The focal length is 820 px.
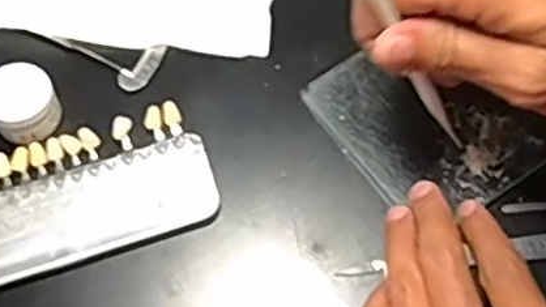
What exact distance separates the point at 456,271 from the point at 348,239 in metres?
0.068

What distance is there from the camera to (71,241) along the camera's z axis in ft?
1.251

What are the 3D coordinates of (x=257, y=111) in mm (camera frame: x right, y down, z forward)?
(-8, -21, 418)

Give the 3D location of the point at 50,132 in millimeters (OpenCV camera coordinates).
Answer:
(-112, -11, 412)

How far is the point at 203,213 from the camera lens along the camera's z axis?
392mm

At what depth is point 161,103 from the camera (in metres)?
0.412

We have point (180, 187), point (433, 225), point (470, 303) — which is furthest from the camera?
point (180, 187)

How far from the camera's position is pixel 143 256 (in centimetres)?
38.3

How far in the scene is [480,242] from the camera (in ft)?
1.181

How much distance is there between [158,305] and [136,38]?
14.7 cm

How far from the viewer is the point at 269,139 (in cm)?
41.1

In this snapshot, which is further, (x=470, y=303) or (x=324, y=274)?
(x=324, y=274)

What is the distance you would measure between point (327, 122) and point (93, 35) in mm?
136

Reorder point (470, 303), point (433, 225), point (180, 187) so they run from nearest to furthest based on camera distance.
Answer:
point (470, 303) → point (433, 225) → point (180, 187)

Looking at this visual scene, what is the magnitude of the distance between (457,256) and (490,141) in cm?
8.4

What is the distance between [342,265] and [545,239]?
94 mm

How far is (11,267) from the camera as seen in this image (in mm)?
380

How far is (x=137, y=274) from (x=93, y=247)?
24 millimetres

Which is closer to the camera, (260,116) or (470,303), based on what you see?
(470,303)

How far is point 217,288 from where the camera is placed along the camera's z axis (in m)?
0.380

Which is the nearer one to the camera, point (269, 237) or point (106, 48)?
point (269, 237)

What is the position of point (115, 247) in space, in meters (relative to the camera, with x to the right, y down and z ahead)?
(-0.073, 0.044, 0.383)

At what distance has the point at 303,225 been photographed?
0.392 meters
